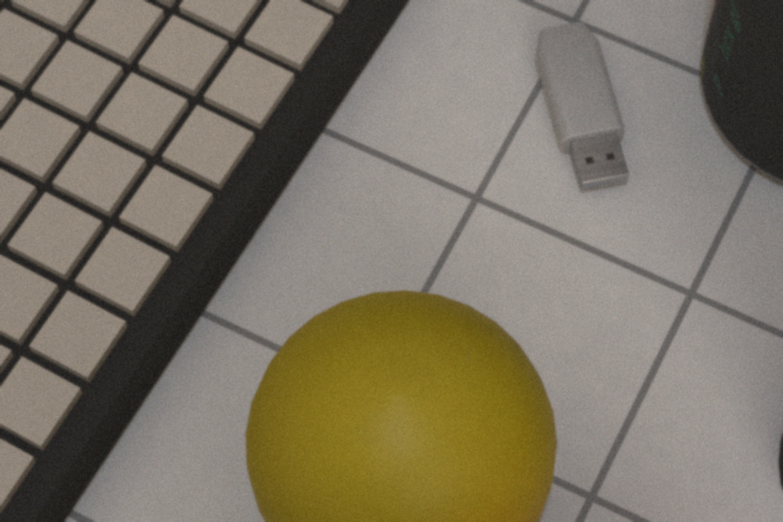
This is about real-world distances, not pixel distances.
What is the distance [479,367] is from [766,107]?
0.357ft

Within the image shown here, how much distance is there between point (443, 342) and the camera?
0.398 metres

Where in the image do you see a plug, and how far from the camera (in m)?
[582,103], 0.485 m

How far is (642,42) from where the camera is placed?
0.503m

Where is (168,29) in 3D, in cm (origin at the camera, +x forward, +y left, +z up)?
(48.6, 5.5, 5.7)

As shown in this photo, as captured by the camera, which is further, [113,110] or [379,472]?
[113,110]

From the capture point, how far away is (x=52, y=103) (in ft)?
1.576

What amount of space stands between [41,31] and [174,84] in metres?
0.037

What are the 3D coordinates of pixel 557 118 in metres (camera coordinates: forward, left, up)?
(0.485, -0.041, 0.035)

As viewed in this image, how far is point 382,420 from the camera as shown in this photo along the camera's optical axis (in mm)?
389

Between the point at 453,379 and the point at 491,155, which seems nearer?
the point at 453,379

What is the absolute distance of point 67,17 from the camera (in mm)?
488

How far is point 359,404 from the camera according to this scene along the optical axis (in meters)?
0.390

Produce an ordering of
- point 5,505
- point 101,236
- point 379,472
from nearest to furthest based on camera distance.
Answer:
point 379,472
point 5,505
point 101,236

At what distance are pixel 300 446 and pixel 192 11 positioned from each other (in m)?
0.141

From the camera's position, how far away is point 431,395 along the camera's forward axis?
0.391 m

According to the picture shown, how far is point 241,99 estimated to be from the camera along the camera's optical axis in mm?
477

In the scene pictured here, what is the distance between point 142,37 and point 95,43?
0.012m
